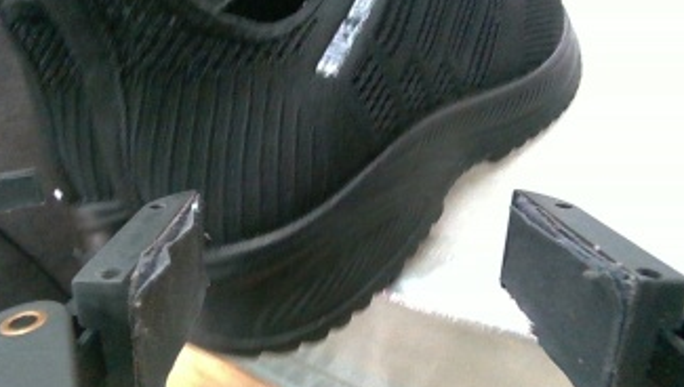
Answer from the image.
> In terms of distance to the camera, which is greater: the spot at pixel <26, 226> or the spot at pixel <144, 26>?
The spot at pixel <26, 226>
> Estimate the distance between the camera and the spot at pixel <575, 102>. Roughly is fine.
23 cm
> Give me the depth of the spot at pixel <24, 135>. Roughly is fine.
110 cm
